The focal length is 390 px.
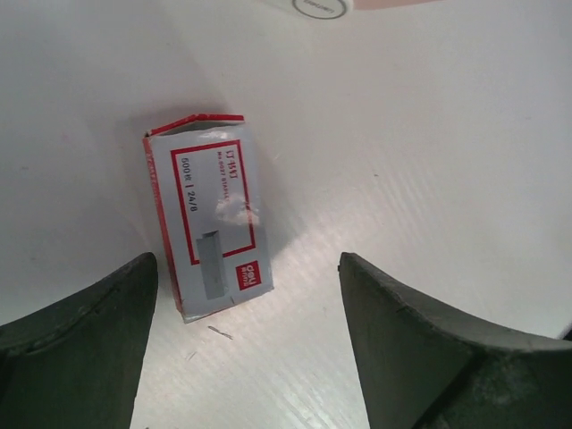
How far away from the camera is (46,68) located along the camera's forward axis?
0.124 meters

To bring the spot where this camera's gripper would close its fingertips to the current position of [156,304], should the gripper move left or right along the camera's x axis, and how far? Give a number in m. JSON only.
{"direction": "left", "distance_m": 0.037}

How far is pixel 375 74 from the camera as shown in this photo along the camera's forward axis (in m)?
0.177

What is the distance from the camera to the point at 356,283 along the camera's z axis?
0.128m

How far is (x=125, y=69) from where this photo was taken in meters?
0.135

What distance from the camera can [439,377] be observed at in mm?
74

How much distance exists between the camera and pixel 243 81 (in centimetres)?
15.3

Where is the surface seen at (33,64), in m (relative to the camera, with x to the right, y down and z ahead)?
(-0.085, -0.051, 0.123)

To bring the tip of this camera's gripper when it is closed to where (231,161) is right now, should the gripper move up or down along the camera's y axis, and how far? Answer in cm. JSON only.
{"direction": "up", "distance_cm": 3.8}

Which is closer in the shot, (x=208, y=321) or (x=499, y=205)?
(x=208, y=321)

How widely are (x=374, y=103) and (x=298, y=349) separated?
0.390 feet

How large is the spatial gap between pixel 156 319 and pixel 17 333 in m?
0.084

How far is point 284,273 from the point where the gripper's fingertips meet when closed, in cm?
2.9

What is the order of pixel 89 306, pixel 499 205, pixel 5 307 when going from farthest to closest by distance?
pixel 499 205 → pixel 5 307 → pixel 89 306

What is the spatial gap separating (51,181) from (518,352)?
14.1 cm

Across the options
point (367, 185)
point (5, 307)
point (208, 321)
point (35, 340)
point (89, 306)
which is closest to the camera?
point (35, 340)

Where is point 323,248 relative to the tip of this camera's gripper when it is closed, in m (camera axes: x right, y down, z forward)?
(0.031, -0.003, 0.030)

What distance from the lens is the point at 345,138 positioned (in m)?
0.175

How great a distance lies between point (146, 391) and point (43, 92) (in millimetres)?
122

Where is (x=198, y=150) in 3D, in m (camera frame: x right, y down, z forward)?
(-0.031, -0.023, 0.135)

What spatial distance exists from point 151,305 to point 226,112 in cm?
7.9

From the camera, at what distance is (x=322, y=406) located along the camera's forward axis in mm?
192

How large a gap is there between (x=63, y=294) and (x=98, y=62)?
3.37 inches

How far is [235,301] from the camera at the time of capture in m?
0.152

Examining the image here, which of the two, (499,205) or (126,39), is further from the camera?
(499,205)

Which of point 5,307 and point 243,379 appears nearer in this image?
point 5,307

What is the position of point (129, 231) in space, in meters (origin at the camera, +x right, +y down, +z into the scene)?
(-0.060, 0.007, 0.143)
